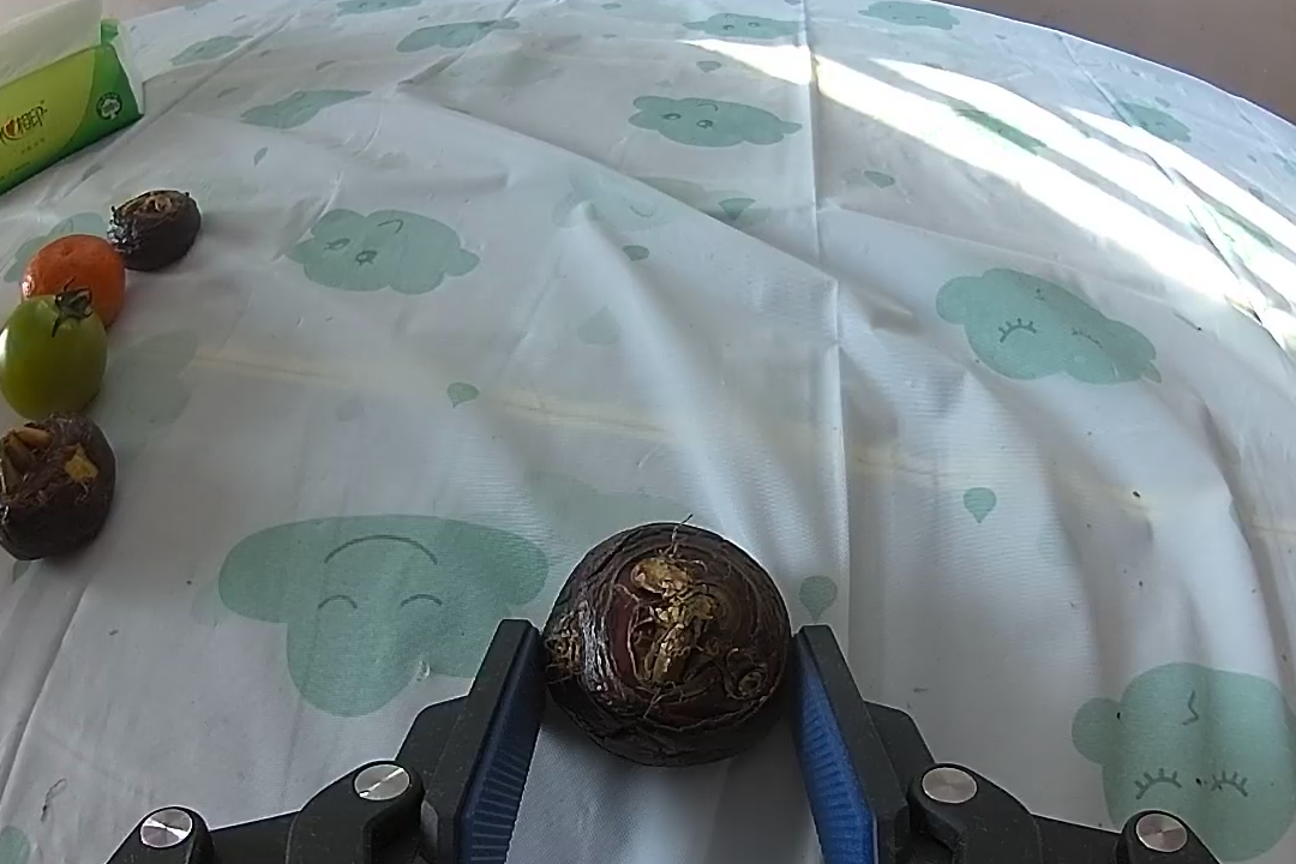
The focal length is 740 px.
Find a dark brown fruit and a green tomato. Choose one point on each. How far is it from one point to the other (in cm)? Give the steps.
Dark brown fruit: pixel (667, 633), depth ~ 10.5 cm
Green tomato: pixel (54, 340), depth ~ 14.5 cm
Offset across the image ~ 17.1 cm
Depth offset = 14.5 - 10.5 = 4.0 cm
Total distance = sqrt(offset across the image**2 + depth offset**2) = sqrt(17.1**2 + 4.0**2) = 17.6 cm
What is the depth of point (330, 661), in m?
0.126
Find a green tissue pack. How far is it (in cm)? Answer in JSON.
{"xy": [67, 118], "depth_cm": 26.9}
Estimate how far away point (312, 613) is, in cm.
13.2
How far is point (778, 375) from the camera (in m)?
0.172
